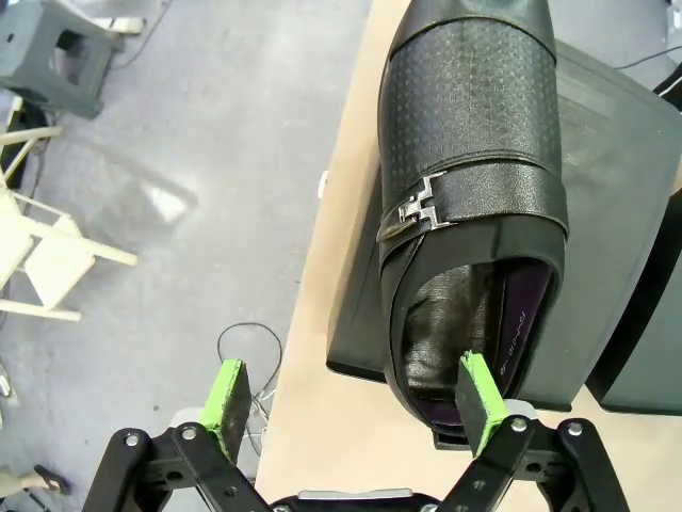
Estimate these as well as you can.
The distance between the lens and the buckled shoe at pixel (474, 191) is 14 centimeters.
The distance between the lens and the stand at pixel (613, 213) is 21 centimeters.
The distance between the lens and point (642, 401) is 27 centimeters.
